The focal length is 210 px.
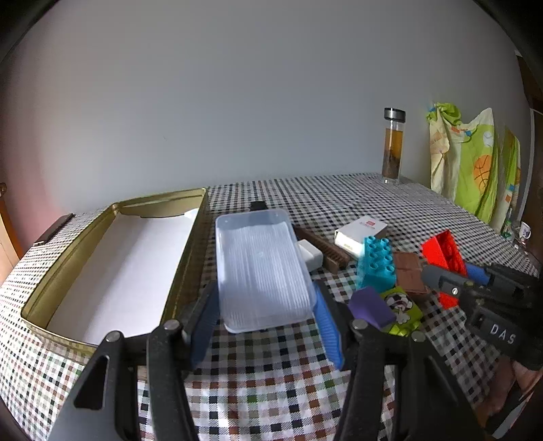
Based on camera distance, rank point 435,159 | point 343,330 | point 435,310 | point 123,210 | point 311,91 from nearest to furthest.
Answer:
point 343,330, point 435,310, point 123,210, point 311,91, point 435,159

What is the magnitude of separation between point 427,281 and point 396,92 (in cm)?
63.2

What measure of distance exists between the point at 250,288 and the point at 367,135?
586 mm

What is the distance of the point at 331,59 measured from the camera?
0.380 metres

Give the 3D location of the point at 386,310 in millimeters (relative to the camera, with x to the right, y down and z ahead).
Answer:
(84, 55, 119)

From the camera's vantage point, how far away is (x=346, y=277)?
0.204 meters

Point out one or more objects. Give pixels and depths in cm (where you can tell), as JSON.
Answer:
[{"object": "open gold tin", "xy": [112, 268], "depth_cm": 21.4}, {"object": "clear plastic box", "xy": [261, 268]}, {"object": "brown comb", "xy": [322, 246], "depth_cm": 23.4}]

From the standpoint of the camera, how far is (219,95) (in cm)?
39.4

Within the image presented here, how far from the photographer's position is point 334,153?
516 millimetres

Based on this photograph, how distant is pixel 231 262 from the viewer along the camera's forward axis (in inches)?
4.57

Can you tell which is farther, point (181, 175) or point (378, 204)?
point (181, 175)

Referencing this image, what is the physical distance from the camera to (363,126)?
486 millimetres

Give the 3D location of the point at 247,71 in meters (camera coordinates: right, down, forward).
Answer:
(-0.041, -0.372, 0.376)

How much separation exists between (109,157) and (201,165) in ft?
0.860

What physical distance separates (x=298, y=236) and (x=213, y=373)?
179 mm

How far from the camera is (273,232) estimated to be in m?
0.132

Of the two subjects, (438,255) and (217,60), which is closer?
(438,255)

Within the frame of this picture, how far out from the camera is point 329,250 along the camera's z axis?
0.747ft
